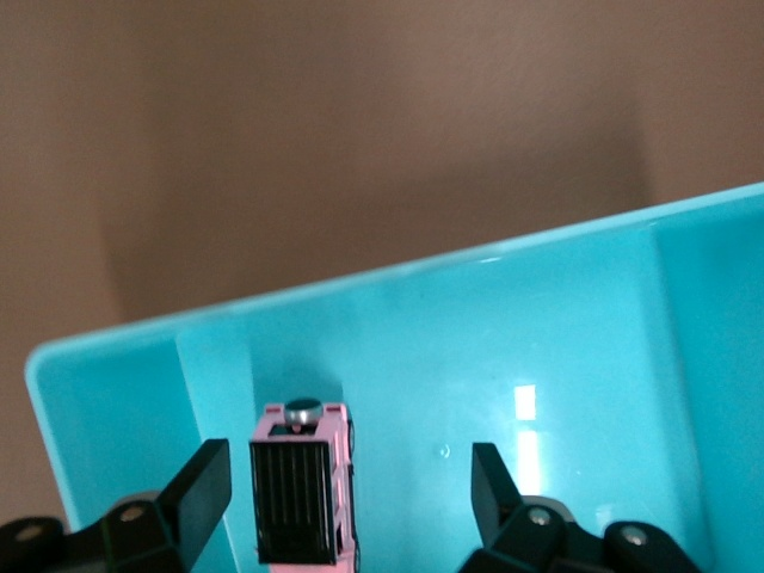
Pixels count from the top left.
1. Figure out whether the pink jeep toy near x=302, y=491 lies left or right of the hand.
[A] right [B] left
[B]
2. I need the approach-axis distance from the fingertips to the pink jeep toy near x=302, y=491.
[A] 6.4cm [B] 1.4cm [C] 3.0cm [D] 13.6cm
[A]
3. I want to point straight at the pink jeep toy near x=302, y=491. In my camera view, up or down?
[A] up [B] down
[B]
